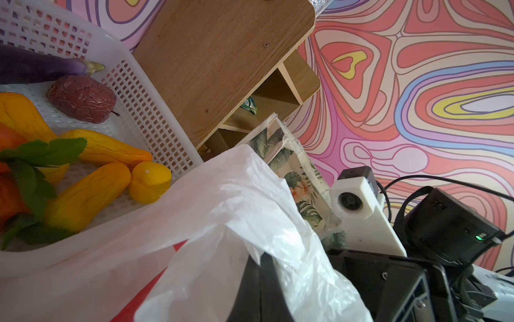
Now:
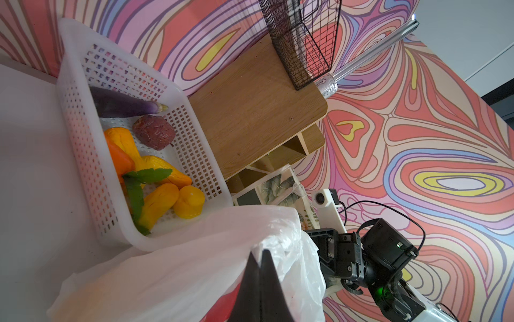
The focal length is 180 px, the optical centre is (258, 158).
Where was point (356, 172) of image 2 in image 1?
[361, 115]
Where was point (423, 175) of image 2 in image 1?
[443, 103]
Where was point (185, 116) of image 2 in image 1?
[129, 74]
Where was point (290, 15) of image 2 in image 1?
out of view
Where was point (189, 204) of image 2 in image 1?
[146, 185]
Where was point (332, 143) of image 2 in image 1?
[330, 85]
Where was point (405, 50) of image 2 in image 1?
out of view
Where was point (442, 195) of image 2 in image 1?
[469, 122]
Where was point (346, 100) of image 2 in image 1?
[342, 28]
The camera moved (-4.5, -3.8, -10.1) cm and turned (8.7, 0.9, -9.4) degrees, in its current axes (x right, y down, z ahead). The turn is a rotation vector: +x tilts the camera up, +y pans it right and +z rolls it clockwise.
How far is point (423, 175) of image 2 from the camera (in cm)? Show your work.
Match in image 1: (443, 103)
Lens distortion: small
With the camera's turn undone = (443, 103) rotated by (-8.7, -0.9, 9.4) degrees = (438, 161)
Disparity in x = 438 - 423 = 15 px
Pixels from centre = 438 - 258 = 180 px
Depth = (focal length · move right - pixels from centre · move ahead) / disparity = (180 · (-4.5) - 180 · (-10.1)) / 15 = (-810 - (-1818)) / 15 = 1008 / 15 = 67.2 cm
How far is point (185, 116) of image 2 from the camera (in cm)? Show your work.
Match in image 1: (129, 74)
Lens distortion: small, but non-square pixels can throw off triangulation
Depth by eye ≈ 48.5 cm
